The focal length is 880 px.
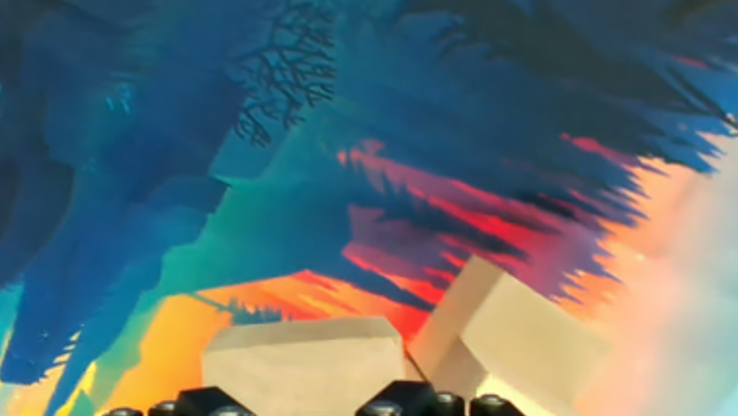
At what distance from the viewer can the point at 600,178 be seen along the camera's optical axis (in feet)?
1.49

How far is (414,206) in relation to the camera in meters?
0.44

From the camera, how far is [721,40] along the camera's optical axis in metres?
0.46

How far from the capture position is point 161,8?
1.381 ft

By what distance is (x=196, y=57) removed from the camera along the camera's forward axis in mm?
424

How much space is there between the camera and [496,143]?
0.45 m

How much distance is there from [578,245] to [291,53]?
0.572 feet

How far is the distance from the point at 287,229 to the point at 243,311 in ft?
0.15

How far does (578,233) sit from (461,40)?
0.11 meters

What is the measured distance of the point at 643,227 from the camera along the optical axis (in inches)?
18.09

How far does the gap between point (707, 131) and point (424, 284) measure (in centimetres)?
16.3

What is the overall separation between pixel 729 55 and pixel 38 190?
0.35m

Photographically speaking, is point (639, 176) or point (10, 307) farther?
point (639, 176)

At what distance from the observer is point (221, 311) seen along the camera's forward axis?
0.44 metres

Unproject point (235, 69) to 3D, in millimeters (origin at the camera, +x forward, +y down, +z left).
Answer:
(427, -68, 66)

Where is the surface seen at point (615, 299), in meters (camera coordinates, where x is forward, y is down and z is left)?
(0.462, 0.046, -0.125)

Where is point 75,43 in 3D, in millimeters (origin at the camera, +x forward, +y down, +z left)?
(417, -79, 142)

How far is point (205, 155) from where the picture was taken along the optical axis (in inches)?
16.88

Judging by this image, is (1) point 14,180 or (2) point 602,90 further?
(2) point 602,90

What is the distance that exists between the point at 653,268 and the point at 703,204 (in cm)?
4.2
